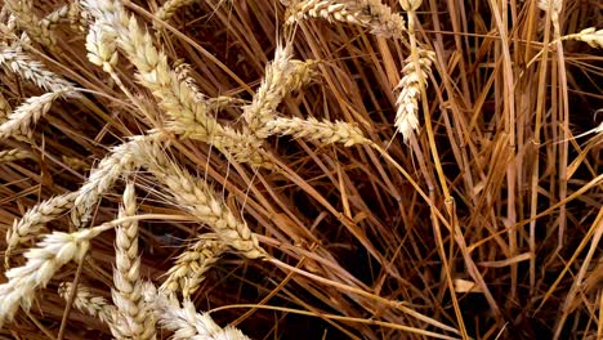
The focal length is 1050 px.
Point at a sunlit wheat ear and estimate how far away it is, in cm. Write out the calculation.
Pixel: (201, 202)
Edges: (138, 144), (266, 256)
Apparent size = √((266 − 138)² + (256 − 144)²) = 170 px
Physical size ≈ 8.5 cm
Distance from the camera = focal length × physical size ÷ apparent size = 1050 × 8.5 ÷ 170 = 52.5 cm
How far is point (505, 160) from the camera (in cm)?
65.8
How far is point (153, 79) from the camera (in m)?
0.497
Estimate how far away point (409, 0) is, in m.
0.509
